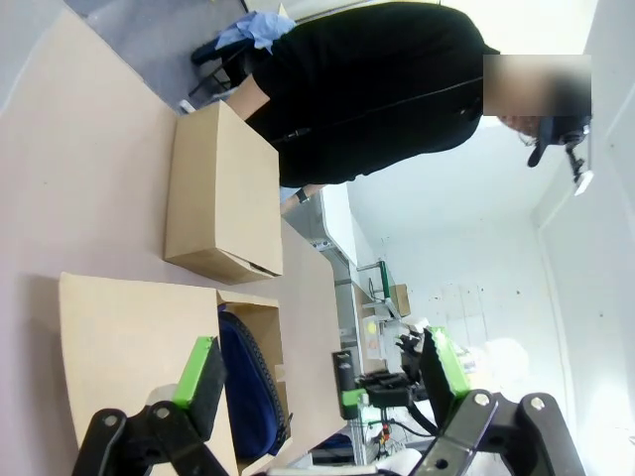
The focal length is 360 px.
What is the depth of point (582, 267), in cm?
266.9
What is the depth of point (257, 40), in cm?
192.7
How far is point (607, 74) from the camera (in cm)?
193.2
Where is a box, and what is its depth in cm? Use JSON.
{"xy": [223, 235], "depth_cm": 45.0}
